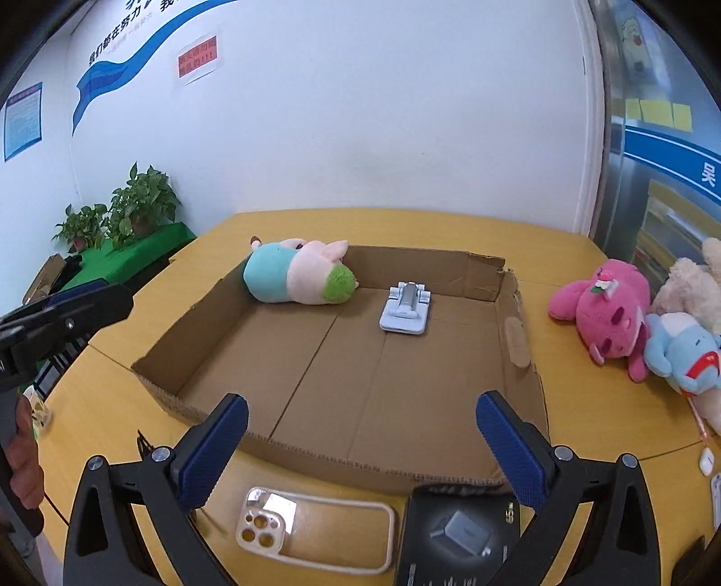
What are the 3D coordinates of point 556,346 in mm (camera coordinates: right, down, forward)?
(306, 53, 355)

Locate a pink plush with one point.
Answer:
(609, 307)

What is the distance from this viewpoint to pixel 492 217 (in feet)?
2.63

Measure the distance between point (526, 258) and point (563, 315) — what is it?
0.799 feet

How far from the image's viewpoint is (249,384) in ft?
1.10

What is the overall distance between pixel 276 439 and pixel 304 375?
0.311 feet

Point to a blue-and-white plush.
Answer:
[685, 352]

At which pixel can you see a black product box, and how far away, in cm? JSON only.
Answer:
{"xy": [460, 537], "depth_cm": 15.3}

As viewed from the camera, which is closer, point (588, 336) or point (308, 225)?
point (588, 336)

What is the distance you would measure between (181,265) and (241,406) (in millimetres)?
764

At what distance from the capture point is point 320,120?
0.73 metres

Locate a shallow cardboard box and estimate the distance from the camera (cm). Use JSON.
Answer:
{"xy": [518, 343], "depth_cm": 27.3}

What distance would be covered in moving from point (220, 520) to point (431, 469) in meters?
0.23

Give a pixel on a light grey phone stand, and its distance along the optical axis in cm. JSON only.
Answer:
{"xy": [406, 309], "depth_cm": 39.8}

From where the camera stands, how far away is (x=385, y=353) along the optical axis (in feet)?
1.21

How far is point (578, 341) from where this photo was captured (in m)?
0.36

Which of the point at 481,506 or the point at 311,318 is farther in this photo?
the point at 311,318

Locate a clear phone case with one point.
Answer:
(316, 530)

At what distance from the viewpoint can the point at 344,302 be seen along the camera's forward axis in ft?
1.52

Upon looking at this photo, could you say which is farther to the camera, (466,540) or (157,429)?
(157,429)

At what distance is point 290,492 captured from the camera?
0.744 ft

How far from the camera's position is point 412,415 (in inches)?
11.44

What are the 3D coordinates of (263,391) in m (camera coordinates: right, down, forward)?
(-0.123, 0.098, 0.326)
